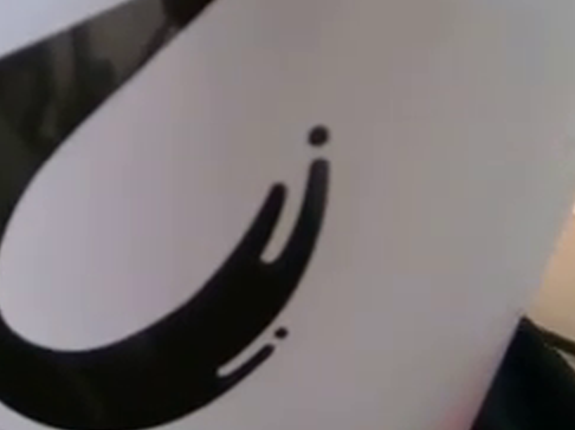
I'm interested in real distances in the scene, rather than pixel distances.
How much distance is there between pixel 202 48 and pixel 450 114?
0.70 inches

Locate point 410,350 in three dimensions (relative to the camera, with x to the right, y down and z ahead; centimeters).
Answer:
(1.0, 1.1, 6.7)

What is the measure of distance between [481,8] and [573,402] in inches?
2.16

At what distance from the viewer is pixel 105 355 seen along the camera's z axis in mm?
60

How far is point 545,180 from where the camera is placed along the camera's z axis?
0.064m

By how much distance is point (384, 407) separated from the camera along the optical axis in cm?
6.9

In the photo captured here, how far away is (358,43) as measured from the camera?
5.1 centimetres

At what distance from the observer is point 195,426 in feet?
0.210

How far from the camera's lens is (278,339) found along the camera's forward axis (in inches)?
2.40

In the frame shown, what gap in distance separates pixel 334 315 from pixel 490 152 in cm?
1.6

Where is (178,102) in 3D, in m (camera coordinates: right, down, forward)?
(-0.007, -0.007, 0.051)

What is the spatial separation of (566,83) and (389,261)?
1.7 centimetres

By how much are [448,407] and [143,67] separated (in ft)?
0.147

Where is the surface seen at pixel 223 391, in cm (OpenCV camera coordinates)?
(-0.5, 1.4, 6.2)

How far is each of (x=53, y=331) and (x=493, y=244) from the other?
3.5 cm

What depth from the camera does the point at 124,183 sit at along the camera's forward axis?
0.053 m

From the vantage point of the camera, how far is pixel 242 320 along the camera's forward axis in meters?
0.059

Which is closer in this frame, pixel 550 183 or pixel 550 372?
pixel 550 183

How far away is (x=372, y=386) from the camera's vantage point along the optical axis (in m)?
0.067

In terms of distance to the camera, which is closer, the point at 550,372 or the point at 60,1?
the point at 60,1

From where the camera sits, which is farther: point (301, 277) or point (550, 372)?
point (550, 372)
